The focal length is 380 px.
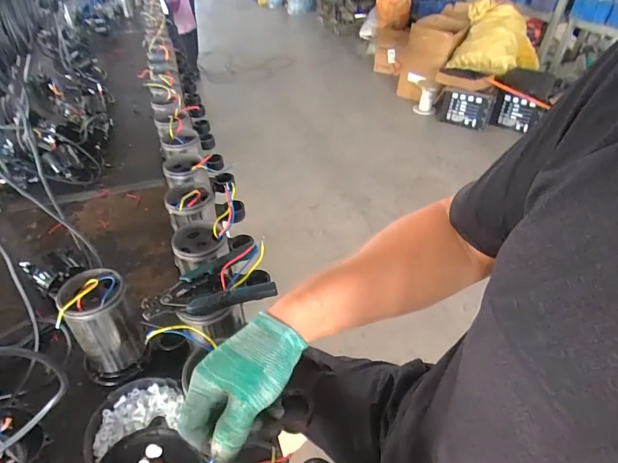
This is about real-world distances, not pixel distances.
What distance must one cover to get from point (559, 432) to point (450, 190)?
90.41 inches

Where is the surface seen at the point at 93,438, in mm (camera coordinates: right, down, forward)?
(-310, 298, 527)

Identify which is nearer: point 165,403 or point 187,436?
point 187,436

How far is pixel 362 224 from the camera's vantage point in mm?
2217

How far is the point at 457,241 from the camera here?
403 mm

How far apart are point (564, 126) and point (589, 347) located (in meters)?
0.145

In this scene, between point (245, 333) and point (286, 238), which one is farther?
point (286, 238)

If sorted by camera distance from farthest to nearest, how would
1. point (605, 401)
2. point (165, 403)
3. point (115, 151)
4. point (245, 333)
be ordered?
point (115, 151)
point (165, 403)
point (245, 333)
point (605, 401)

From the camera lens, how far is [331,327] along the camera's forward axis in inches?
15.19

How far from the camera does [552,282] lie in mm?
217

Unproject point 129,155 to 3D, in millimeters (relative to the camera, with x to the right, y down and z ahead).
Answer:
(-579, -244, 1181)

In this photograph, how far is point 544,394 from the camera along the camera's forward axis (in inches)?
8.57

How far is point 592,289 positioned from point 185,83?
5.292ft

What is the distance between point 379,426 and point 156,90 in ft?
3.437

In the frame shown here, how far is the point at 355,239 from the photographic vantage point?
2.107 m

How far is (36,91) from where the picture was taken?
1.388 meters

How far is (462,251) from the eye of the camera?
1.326ft

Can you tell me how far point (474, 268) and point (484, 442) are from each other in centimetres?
18.9

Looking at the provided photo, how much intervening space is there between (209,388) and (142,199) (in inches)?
31.67

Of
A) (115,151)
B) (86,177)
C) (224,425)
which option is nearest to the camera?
(224,425)

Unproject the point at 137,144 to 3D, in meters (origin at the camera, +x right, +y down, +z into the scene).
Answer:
(-0.574, -0.291, 1.233)

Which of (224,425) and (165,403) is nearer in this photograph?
(224,425)

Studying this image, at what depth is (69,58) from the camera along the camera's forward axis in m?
1.626
